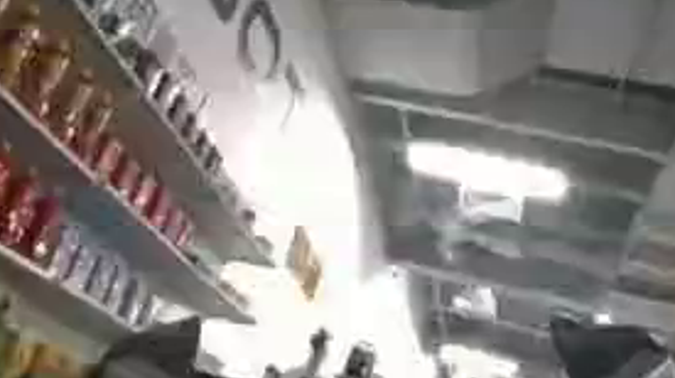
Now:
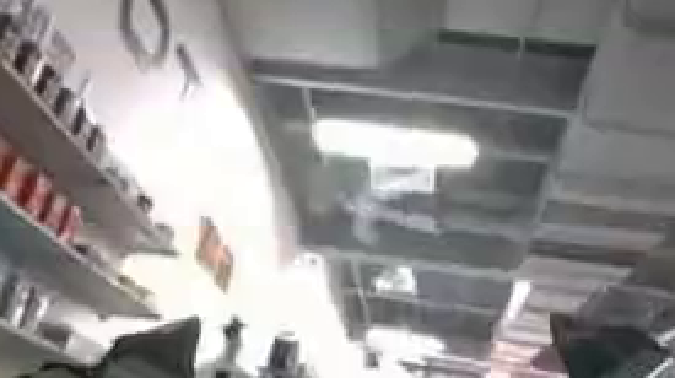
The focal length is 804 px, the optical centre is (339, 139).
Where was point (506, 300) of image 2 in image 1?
hidden
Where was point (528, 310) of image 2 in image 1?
hidden
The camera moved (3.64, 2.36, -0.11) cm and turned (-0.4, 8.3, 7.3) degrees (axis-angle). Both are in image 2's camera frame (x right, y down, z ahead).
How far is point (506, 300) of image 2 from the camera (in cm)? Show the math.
Same point in image 1: hidden, so can't triangulate
Depth by eye ≈ 375.6 cm
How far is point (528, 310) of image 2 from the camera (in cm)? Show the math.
Same point in image 1: hidden, so can't triangulate
Depth by eye ≈ 376.5 cm
